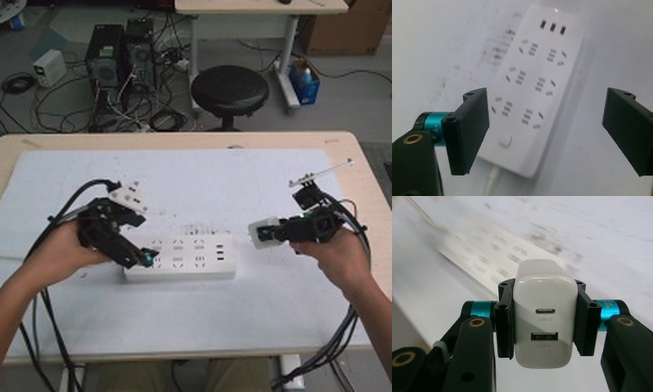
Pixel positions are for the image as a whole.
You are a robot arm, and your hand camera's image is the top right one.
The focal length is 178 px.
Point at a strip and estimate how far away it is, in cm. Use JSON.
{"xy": [533, 94], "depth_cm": 21.0}
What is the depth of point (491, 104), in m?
0.208
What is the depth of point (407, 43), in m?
0.273
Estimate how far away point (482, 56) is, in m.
0.260
